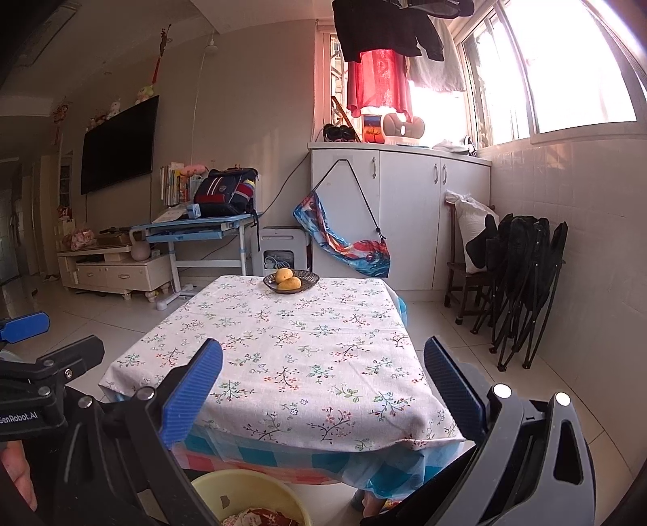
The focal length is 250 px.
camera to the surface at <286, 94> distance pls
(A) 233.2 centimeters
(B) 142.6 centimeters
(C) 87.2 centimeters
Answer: B
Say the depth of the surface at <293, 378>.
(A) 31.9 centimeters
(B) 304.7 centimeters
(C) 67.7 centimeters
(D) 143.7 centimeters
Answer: A
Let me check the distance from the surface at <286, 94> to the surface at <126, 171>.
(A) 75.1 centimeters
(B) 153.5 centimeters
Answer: B
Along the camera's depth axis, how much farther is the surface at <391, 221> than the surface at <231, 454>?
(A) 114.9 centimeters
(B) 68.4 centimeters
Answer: A
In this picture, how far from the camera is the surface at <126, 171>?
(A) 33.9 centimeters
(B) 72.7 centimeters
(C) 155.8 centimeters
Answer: C
